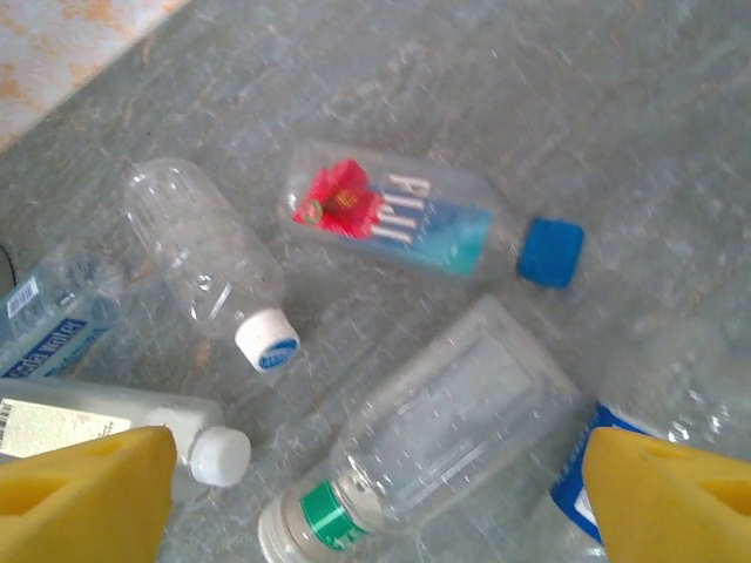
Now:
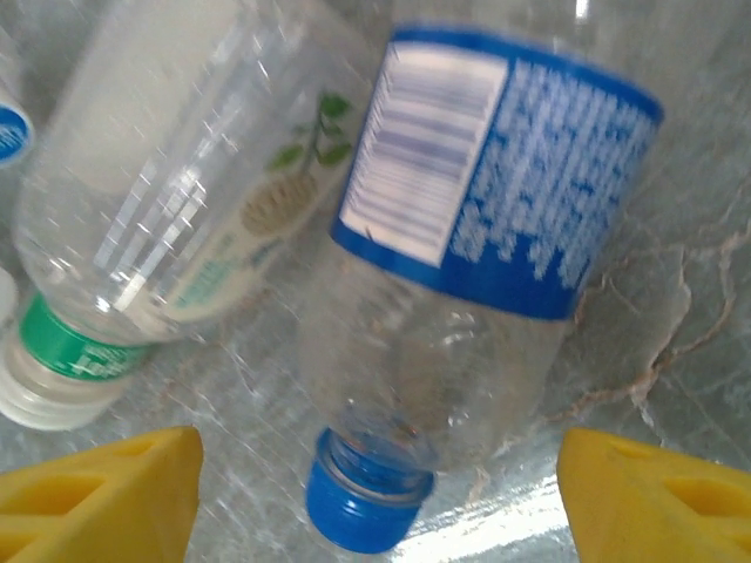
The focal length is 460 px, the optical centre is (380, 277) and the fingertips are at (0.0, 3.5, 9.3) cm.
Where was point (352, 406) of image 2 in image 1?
out of view
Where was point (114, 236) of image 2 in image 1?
[423, 479]
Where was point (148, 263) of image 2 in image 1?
[439, 499]
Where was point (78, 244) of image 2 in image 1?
[394, 477]
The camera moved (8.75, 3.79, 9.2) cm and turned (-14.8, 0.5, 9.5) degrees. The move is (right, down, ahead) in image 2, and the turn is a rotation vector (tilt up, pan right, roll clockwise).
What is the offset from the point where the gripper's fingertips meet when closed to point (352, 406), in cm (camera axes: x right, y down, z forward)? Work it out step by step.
Same point in image 1: out of view, so can't triangulate
Estimated depth ≈ 9.1 cm
Right of the camera = (x − centre x) × depth / focal length = (352 − 380) × 9.1 / 460 = -0.6 cm
Down from the camera = (y − centre y) × depth / focal length = (406 − 277) × 9.1 / 460 = 2.6 cm
From the fingertips = (right, down, depth) − fingertips = (-0.6, 2.6, 9.1) − (0.0, 3.5, 9.3) = (-0.6, -0.9, -0.2) cm
If I closed now, would that point be between the fingertips? yes
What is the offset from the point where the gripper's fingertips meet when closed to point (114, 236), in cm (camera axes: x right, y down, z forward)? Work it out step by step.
Same point in image 1: (423, 479)
Lens distortion: small
Corrected for the turn = (423, 479) rotated by (14.8, -0.5, -9.5) degrees = (437, 341)
Parallax in x = 437 − 114 = 323 px
Pixels from centre = 437 − 380 = 57 px
Depth = (focal length × move right − pixels from centre × move ahead) / parallax = (460 × 8.75 − 57 × 9.2) / 323 = (4025 − 524.4) / 323 = 3500.6 / 323 = 10.8 cm
Right of the camera = (x − centre x) × depth / focal length = (114 − 380) × 10.8 / 460 = -6.2 cm
Down from the camera = (y − centre y) × depth / focal length = (236 − 277) × 10.8 / 460 = -1.0 cm
From the fingertips = (right, down, depth) − fingertips = (-6.2, -1.0, 10.8) − (0.0, 3.5, 9.3) = (-6.2, -4.5, 1.5) cm
If I closed now, would that point be between the fingertips? no
